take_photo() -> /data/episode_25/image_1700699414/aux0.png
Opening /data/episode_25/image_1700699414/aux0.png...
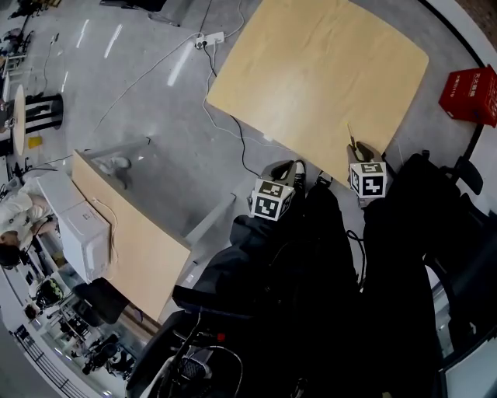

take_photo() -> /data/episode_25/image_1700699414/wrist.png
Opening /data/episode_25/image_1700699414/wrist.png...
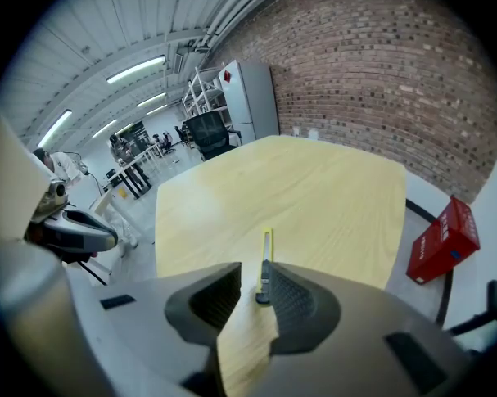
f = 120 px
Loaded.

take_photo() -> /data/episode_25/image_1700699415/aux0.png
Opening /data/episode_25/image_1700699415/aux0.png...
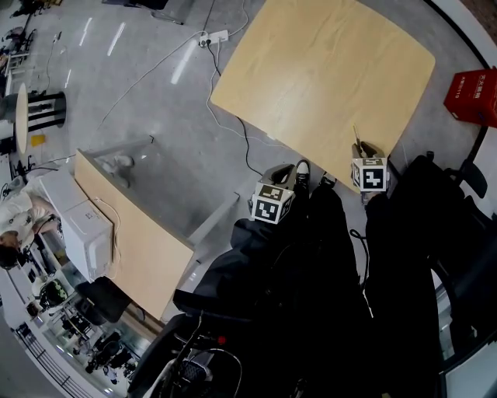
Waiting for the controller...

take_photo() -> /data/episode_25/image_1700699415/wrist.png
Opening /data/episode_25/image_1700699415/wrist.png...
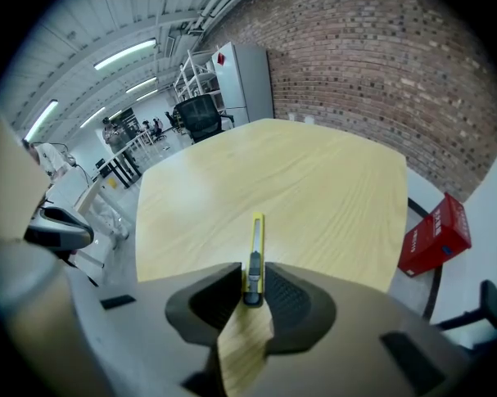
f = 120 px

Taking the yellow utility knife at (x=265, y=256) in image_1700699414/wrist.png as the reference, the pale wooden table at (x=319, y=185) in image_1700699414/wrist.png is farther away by 7.7 centimetres.
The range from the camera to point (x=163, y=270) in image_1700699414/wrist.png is 14.9 centimetres.
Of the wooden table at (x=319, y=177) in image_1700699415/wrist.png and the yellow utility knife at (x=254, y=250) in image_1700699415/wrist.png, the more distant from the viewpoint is the wooden table.
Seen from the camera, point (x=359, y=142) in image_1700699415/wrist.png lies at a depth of 25.3 centimetres.
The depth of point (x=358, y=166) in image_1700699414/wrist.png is 23.8 centimetres.
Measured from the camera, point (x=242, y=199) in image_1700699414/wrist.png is 23.6 centimetres away.
